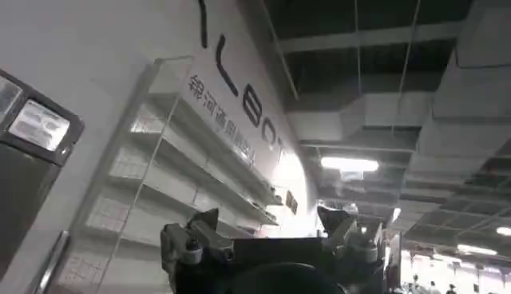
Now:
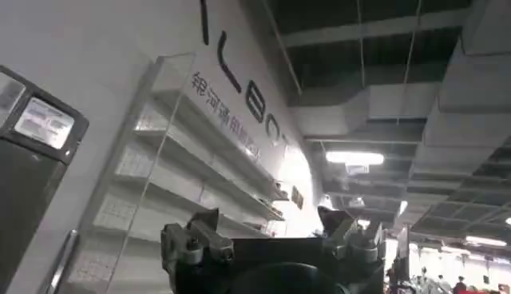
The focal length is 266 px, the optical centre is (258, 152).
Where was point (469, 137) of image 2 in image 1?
[461, 146]
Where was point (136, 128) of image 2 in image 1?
[132, 129]
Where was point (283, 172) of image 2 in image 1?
[278, 176]
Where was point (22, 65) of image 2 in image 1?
[19, 64]
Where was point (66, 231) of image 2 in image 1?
[58, 231]
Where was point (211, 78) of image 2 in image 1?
[209, 82]
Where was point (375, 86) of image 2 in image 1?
[371, 94]
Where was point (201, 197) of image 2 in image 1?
[195, 200]
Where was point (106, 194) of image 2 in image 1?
[99, 195]
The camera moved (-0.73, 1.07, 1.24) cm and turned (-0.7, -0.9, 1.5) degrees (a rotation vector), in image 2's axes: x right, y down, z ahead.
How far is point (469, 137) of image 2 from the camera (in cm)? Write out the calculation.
Same point in image 1: (461, 146)
Lens distortion: small
With the camera's turn undone = (461, 146) rotated by (0.7, 0.9, -1.5) degrees = (468, 137)
Shift in x = 468 − 469 = -1 px, too small to triangulate
Depth by eye ≈ 520.6 cm
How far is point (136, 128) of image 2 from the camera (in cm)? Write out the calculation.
Same point in image 1: (132, 129)
Lens distortion: small
With the camera's turn undone = (132, 129) rotated by (0.7, 0.9, -1.5) degrees = (136, 129)
Shift in y = 129 − 128 = 1 px, too small to triangulate
Depth by eye ≈ 192.2 cm
